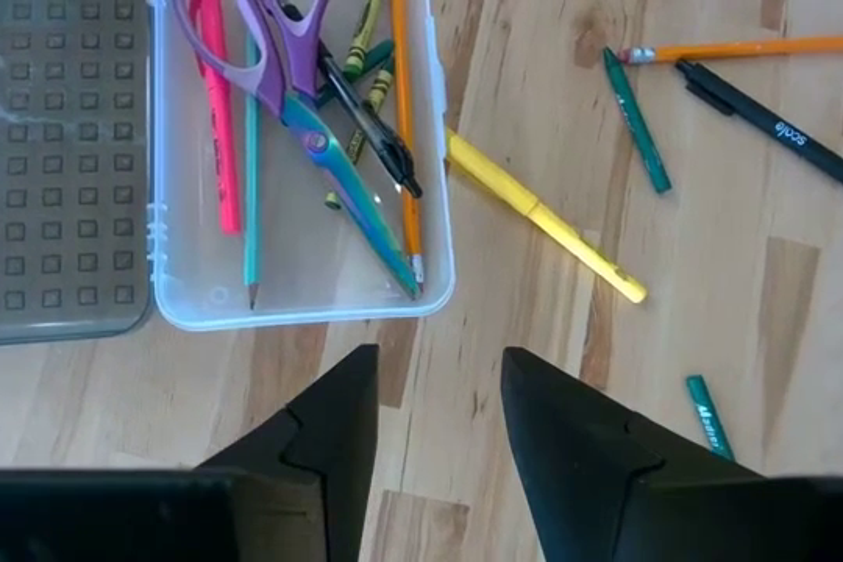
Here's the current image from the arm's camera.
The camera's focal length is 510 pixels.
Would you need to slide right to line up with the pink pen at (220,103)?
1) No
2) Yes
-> 1
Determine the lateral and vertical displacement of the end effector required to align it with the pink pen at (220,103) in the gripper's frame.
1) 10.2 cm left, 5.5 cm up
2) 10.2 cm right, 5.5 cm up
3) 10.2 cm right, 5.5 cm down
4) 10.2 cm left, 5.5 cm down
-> 1
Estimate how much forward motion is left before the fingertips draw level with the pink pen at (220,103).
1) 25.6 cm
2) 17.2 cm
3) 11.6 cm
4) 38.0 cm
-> 2
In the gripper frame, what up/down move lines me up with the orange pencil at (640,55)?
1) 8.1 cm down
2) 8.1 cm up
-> 2
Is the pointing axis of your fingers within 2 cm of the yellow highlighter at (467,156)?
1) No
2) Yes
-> 1
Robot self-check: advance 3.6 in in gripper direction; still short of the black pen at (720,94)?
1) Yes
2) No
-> 1
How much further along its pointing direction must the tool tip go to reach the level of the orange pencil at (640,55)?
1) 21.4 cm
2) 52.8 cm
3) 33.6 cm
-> 1
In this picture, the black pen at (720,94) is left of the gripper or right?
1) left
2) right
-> 2
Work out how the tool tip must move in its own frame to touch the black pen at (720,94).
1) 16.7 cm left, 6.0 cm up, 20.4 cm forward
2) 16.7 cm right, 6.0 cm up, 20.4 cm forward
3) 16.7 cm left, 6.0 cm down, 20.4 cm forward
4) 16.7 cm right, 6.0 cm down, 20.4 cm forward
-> 2
